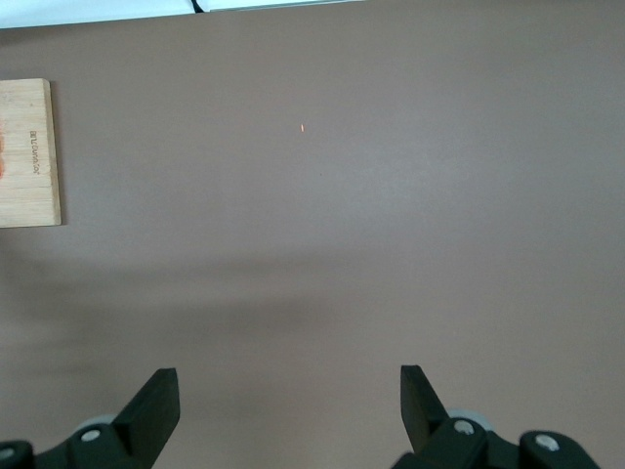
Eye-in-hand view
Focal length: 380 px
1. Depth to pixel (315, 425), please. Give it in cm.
about 63.3 cm
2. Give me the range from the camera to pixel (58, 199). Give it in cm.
about 62.6 cm
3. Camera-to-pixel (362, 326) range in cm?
about 61.9 cm
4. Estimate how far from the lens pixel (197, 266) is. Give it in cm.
about 62.7 cm
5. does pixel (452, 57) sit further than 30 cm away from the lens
yes
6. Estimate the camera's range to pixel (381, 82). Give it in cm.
about 59.6 cm
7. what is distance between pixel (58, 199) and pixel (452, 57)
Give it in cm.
about 68.3 cm
